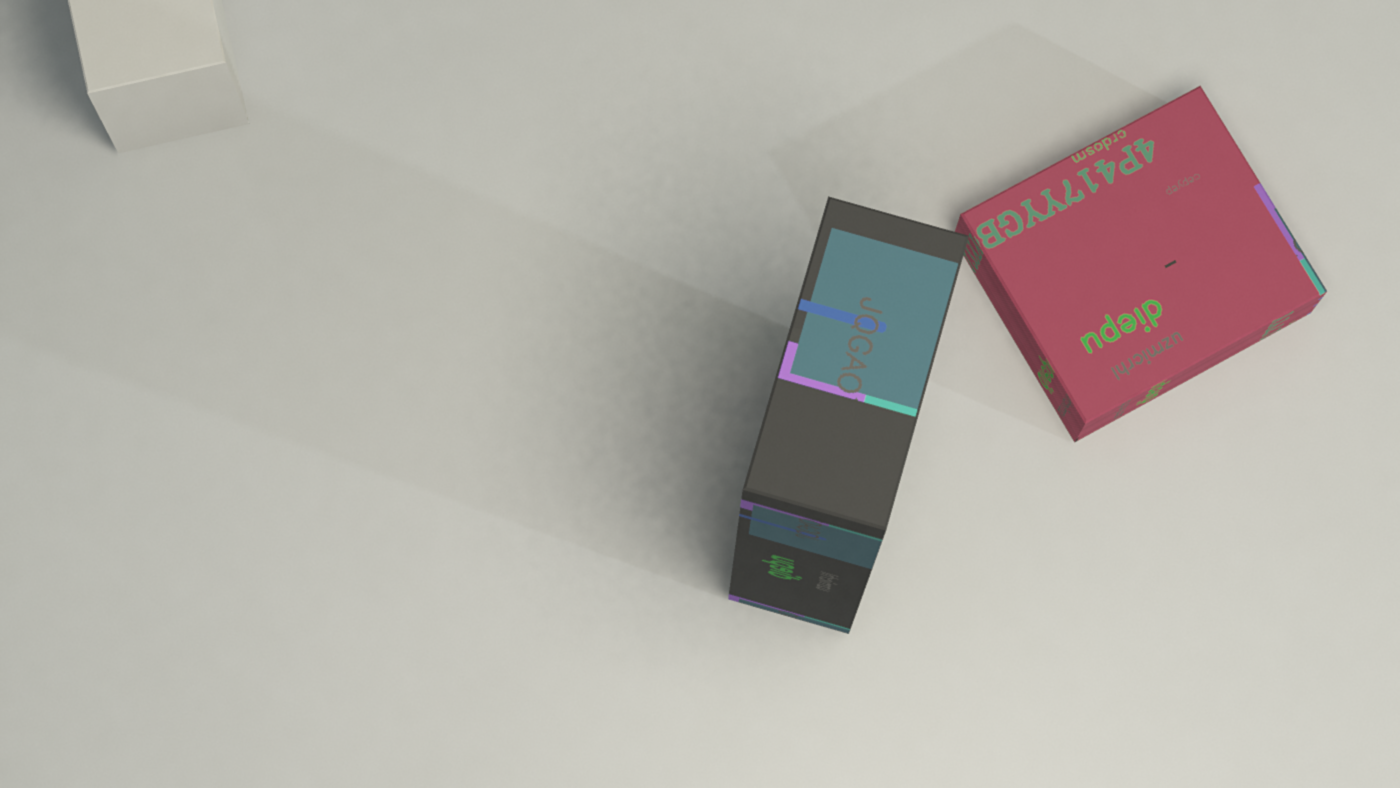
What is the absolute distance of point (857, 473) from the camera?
87.9 cm

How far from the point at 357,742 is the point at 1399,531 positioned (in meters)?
0.334

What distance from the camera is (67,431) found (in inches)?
41.52

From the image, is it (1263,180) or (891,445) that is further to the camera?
(1263,180)

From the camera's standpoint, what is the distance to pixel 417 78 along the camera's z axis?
1.083 metres

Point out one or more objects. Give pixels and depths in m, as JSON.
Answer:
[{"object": "box", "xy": [1138, 263], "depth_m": 1.042}]

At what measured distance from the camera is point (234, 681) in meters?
1.037

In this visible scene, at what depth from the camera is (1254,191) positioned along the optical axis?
3.439 feet

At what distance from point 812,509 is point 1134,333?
0.197m

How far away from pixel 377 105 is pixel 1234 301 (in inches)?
11.09

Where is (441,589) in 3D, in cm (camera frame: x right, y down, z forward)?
(-8.1, 6.1, 104.5)

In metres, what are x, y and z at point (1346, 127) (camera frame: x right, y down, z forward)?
(0.210, -0.087, 1.084)

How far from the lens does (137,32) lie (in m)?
1.020

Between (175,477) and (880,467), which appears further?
(175,477)

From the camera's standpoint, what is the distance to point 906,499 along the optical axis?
1053 millimetres

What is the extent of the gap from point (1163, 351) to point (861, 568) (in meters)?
0.154

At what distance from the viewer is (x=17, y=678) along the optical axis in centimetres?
103.6
